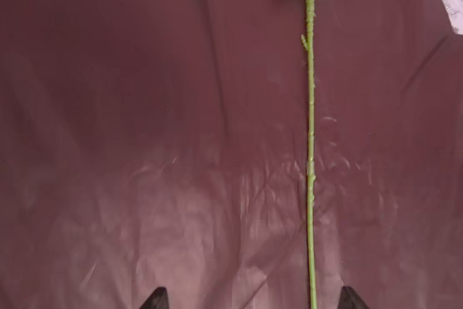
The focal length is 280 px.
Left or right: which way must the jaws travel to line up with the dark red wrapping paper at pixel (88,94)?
Left
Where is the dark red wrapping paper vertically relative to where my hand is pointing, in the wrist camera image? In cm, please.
Up by 3.0 cm
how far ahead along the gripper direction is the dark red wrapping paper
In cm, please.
Approx. 12.3 cm
